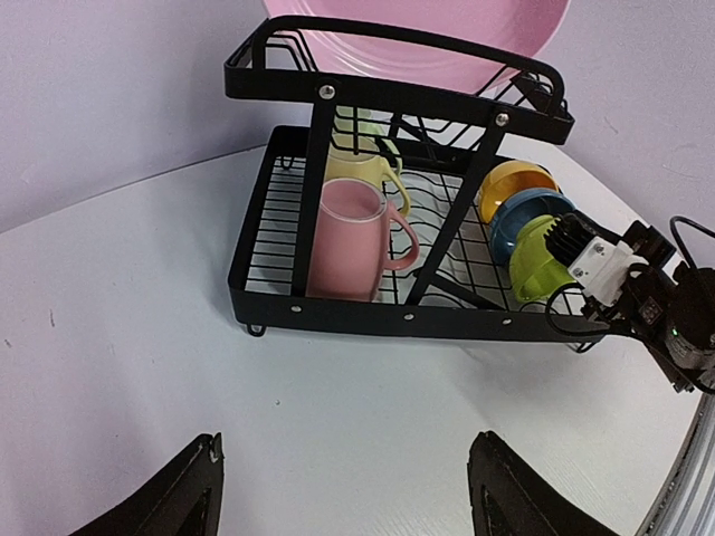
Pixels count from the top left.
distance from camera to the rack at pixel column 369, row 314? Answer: 0.316 m.
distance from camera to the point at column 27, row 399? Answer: 0.256 m.
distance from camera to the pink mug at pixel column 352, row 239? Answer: 0.291 m.
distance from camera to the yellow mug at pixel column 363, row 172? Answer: 0.344 m.
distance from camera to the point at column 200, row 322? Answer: 0.350 m.
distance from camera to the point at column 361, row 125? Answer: 0.396 m.
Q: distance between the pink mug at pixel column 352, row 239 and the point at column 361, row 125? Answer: 0.169 m.
